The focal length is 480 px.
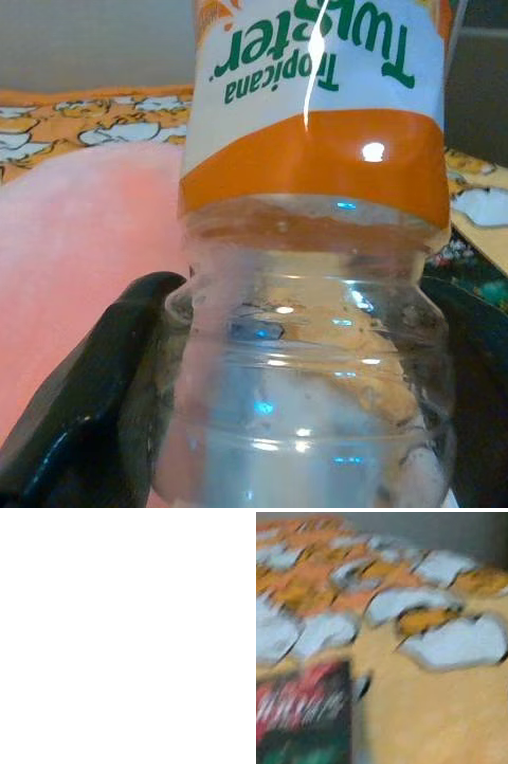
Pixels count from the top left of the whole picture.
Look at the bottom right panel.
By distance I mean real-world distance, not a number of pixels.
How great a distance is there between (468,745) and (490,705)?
62 millimetres

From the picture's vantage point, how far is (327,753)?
34.4 centimetres

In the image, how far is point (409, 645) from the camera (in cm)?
56.0

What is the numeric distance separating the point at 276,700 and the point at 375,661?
5.39 inches

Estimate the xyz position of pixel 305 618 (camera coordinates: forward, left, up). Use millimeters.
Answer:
(673, 109, 27)

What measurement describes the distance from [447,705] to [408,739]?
0.060m

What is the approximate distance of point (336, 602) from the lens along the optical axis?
0.714 metres

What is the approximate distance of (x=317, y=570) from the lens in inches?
34.79

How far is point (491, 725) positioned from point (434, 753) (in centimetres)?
6.0

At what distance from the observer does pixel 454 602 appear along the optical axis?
665mm

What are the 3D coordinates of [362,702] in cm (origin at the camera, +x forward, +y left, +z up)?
(45.8, 1.9, -6.2)

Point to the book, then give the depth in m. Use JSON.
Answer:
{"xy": [277, 757], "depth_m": 0.350}

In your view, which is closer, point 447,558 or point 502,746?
point 502,746

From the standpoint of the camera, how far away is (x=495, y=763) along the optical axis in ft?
1.220

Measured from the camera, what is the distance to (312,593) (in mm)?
768

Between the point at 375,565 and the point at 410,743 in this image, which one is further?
the point at 375,565

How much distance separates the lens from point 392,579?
0.785m

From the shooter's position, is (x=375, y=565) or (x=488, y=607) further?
(x=375, y=565)
